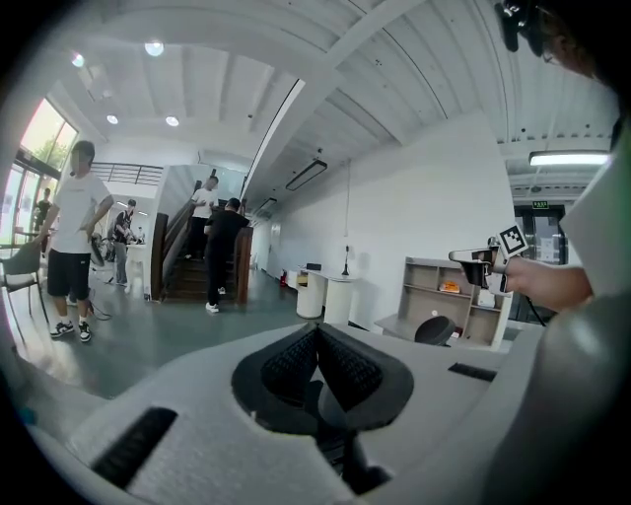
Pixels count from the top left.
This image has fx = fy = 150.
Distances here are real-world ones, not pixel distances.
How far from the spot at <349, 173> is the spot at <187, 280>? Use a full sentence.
The segment joining the spot at <187, 280> and the spot at <349, 173> has a length of 10.9ft.
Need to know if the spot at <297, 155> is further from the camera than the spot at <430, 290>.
Yes
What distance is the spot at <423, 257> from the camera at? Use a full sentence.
The spot at <423, 257> lies at roughly 4.2ft from the camera.
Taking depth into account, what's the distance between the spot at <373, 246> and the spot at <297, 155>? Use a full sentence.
The estimated distance from the spot at <297, 155> to the spot at <373, 246> is 6.3ft.
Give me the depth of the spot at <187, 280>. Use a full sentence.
The camera sees the spot at <187, 280> at a depth of 6.9ft.
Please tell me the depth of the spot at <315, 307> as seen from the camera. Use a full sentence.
In camera coordinates, the spot at <315, 307> has a depth of 6.9ft.
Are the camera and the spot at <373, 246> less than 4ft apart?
No
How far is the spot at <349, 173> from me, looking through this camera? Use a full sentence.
The range from the camera to the spot at <349, 173> is 7.4ft.
